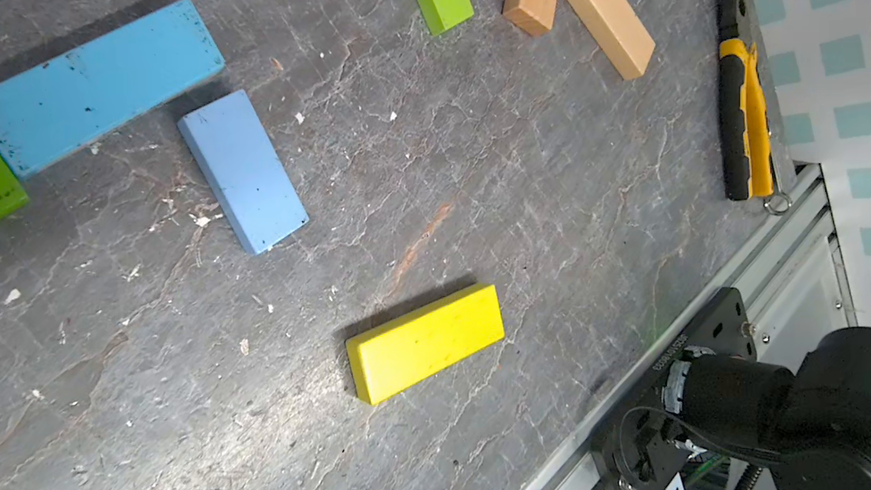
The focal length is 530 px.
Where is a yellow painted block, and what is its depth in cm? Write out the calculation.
Location: (429, 339)
Opposite edges: (413, 311), (439, 370)
Apparent size = sqrt((439 - 413)**2 + (370 - 311)**2) = 64 px
Real size ~ 3.1 cm
Distance from the camera = focal length * real size / apparent size = 530 * 3.1 / 64 = 25.7 cm
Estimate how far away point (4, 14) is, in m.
0.191
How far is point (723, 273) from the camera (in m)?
0.435
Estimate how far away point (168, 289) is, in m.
0.216
